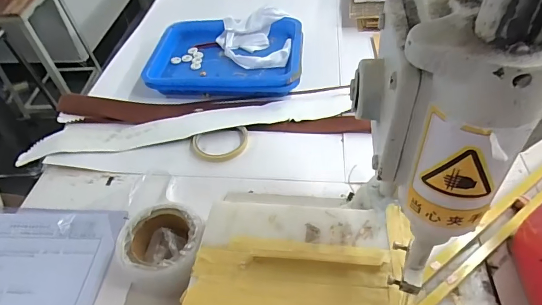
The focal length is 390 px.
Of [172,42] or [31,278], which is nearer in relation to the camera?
[31,278]

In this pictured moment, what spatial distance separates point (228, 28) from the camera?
2.567ft

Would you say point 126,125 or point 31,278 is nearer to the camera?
point 31,278

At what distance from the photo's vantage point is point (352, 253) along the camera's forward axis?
408 millimetres

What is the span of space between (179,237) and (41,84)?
141.2 cm

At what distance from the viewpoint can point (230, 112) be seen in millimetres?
664

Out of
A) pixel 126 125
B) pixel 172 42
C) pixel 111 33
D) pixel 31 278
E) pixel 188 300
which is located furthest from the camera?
pixel 111 33

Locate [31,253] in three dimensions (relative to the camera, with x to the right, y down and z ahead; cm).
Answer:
(-30.4, 12.8, 49.5)

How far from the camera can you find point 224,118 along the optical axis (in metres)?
0.650

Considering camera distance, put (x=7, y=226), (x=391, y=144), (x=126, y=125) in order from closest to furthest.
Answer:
(x=391, y=144), (x=7, y=226), (x=126, y=125)

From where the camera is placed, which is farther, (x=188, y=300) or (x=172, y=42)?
(x=172, y=42)

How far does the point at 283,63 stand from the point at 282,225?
0.366 meters

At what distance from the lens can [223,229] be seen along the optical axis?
444 millimetres

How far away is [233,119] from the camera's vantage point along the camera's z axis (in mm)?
647

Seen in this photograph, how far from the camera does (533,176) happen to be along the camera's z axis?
460 mm

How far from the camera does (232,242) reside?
0.428 m

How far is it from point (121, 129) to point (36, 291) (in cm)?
28.0

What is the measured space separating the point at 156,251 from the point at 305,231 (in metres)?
0.187

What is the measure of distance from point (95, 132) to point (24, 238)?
0.199m

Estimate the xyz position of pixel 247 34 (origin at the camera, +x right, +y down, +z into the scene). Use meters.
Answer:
(-0.047, -0.236, 0.779)

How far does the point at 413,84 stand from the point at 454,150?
0.043 meters

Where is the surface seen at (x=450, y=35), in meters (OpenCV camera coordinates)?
(0.087, -0.057, 0.190)

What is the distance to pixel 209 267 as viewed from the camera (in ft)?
1.339
